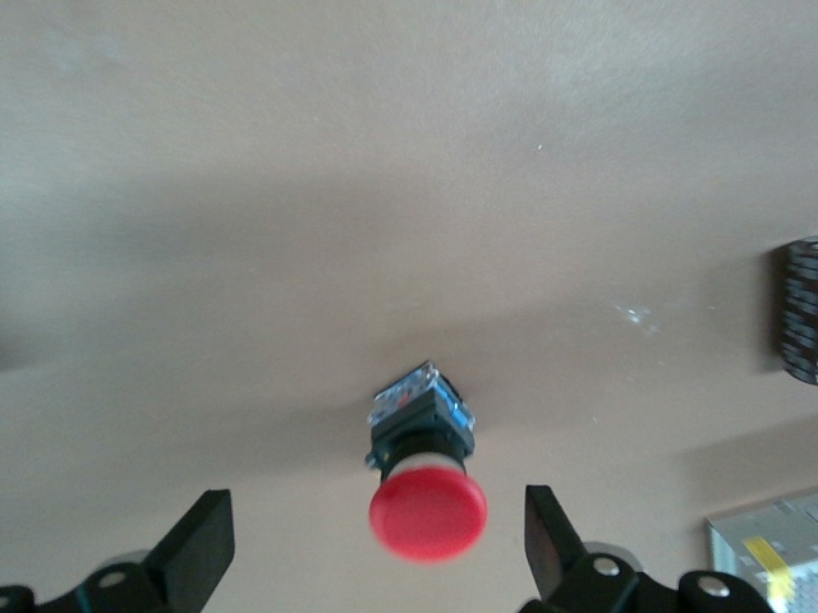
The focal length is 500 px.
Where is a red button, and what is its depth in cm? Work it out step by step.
Pixel: (427, 511)
Opposite edges: (370, 515), (486, 515)
Size in pixels = 486 - 370 = 116 px
Physical size ≈ 3.8 cm
Depth = focal length * physical size / size in pixels = 500 * 3.8 / 116 = 16.4 cm
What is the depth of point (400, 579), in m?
0.264
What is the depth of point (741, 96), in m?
0.193
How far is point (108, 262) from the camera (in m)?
0.196
